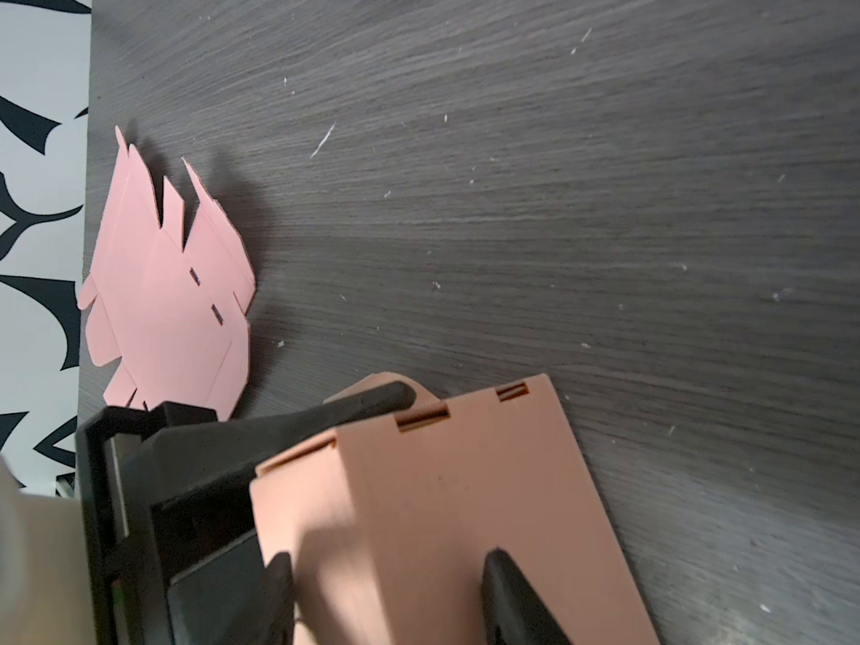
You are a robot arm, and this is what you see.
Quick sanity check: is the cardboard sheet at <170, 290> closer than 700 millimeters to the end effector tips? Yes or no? Yes.
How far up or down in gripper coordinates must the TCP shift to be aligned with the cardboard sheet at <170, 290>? 44 millimeters down.
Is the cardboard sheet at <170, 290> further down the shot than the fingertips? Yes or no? No.
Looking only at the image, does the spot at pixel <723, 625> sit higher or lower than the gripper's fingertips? Lower.
